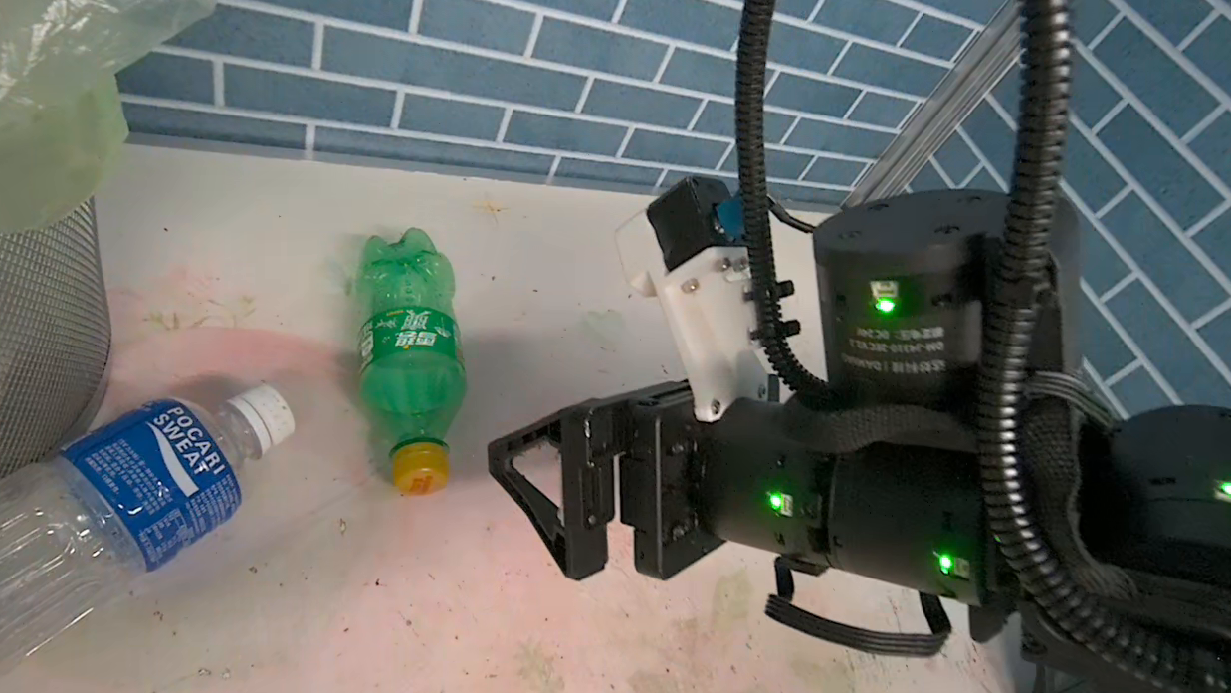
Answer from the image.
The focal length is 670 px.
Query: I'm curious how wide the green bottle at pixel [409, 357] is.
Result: about 0.056 m
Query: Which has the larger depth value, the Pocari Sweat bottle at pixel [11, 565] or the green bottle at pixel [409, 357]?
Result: the green bottle
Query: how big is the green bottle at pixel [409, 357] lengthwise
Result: about 0.155 m
